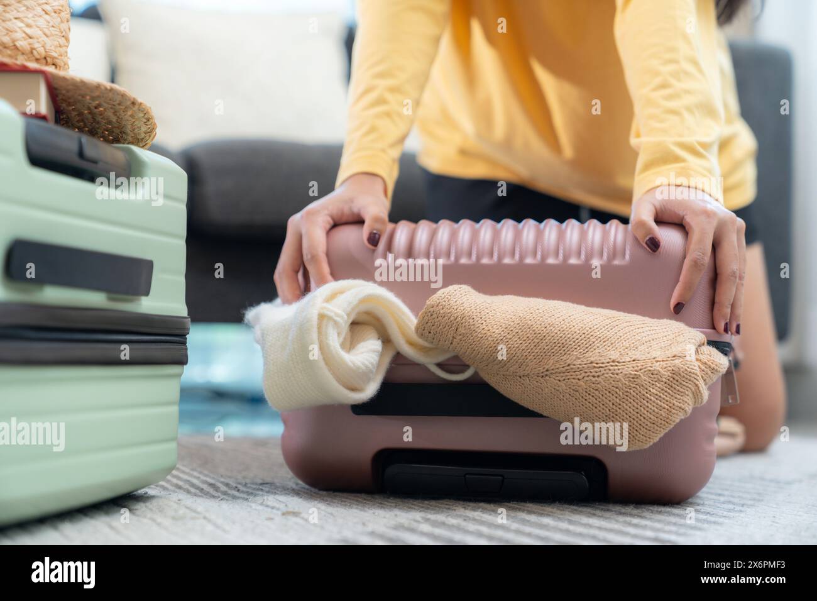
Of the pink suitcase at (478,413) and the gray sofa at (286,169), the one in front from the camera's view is the pink suitcase.
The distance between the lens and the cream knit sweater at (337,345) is 934 millimeters.
